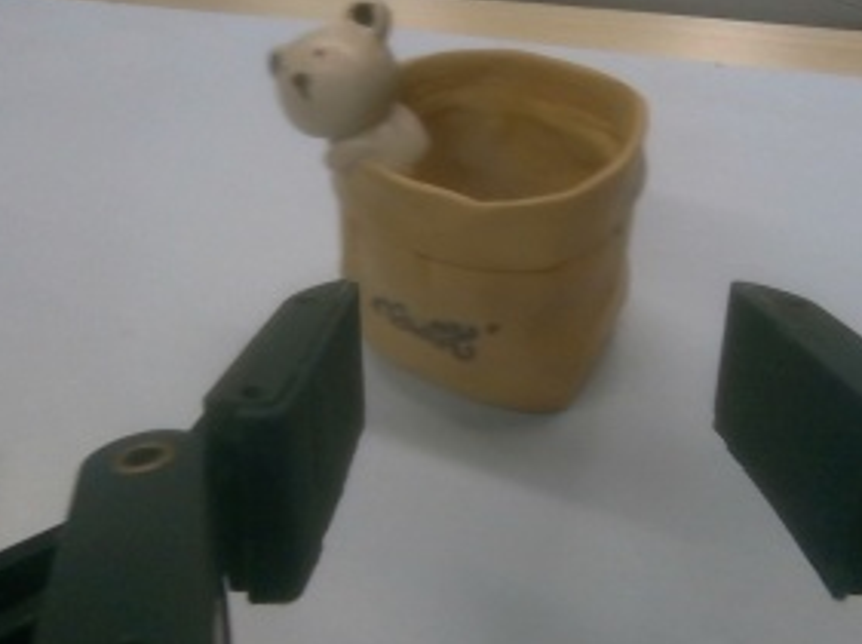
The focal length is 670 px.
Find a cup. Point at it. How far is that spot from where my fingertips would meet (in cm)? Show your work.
Where the fingertips would meet: pixel (533, 321), depth ≈ 11.2 cm
Cup: pixel (507, 222), depth ≈ 14.2 cm
Ahead = object depth − fingertip depth = 14.2 − 11.2 = 3.0 cm
Right of the fingertips ≈ -0.3 cm
Down from the fingertips ≈ -1.9 cm
Total distance = √(ahead² + right² + down²) = √(3.0² + (-0.3)² + (-1.9)²) = 3.6 cm
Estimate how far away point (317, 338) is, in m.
0.084
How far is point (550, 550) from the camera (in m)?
0.162
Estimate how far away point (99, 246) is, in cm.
26.4
